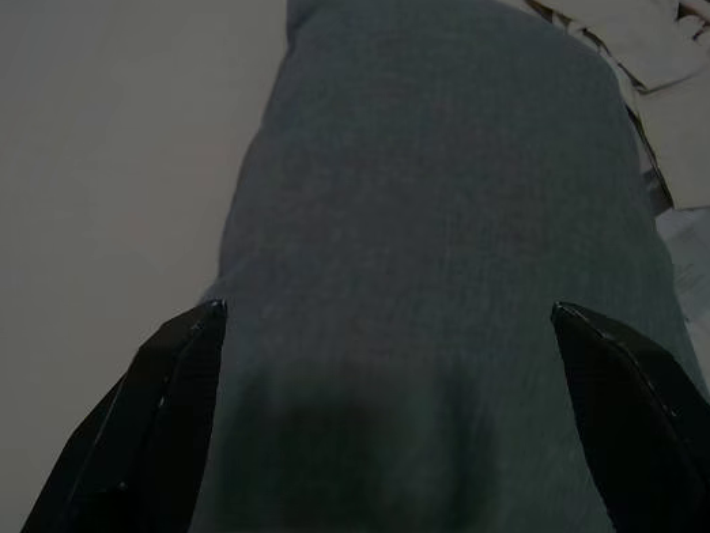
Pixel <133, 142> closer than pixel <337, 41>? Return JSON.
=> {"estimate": false}
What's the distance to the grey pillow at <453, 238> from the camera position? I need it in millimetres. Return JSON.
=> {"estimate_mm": 250}
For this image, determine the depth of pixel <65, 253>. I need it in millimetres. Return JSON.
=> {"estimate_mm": 354}
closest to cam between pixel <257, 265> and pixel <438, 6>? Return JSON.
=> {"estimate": "pixel <257, 265>"}
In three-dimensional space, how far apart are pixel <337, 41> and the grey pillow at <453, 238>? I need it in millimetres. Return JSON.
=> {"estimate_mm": 150}
